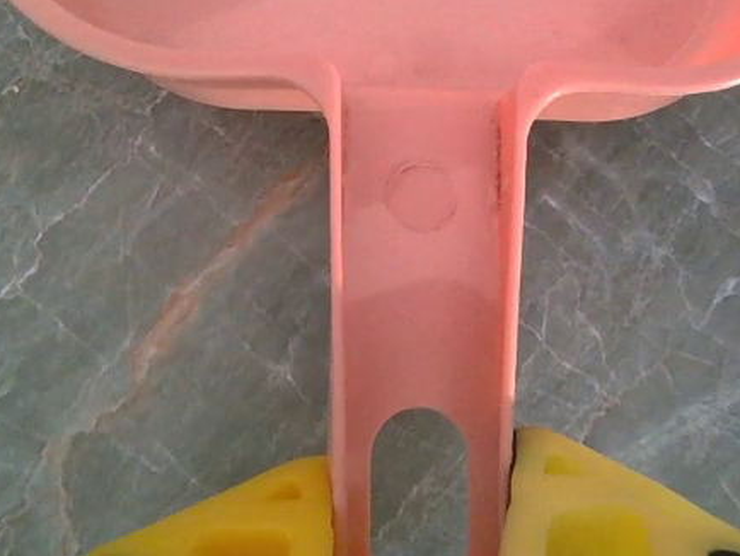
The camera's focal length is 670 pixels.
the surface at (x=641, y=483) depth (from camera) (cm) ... 7
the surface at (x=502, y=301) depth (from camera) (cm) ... 9
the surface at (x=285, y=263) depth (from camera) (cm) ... 14
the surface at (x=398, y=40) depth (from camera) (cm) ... 12
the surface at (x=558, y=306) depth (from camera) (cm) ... 14
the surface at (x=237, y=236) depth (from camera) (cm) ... 14
